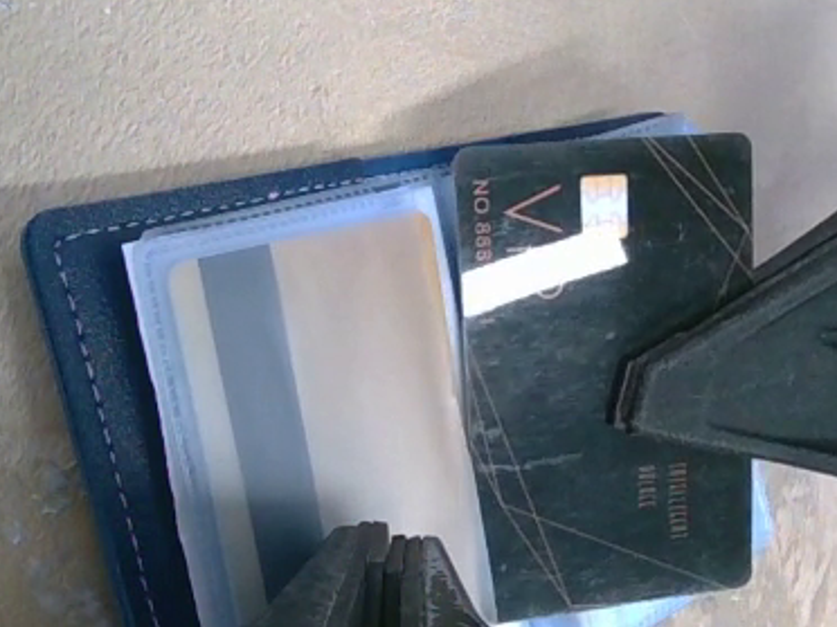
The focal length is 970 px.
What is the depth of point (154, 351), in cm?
12.6
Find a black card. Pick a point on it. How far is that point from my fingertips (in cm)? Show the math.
Where the fingertips would meet: pixel (386, 549), depth: about 14.8 cm
Black card: pixel (610, 509), depth: about 17.7 cm
Ahead = object depth - fingertip depth = 17.7 - 14.8 = 2.9 cm
Right of the fingertips: about 3.9 cm
Down from the fingertips: about -0.2 cm
Total distance = sqrt(ahead^2 + right^2 + down^2) = sqrt(2.9^2 + 3.9^2 + (-0.2)^2) = 4.9 cm
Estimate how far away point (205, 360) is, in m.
0.132
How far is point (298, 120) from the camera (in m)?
0.157
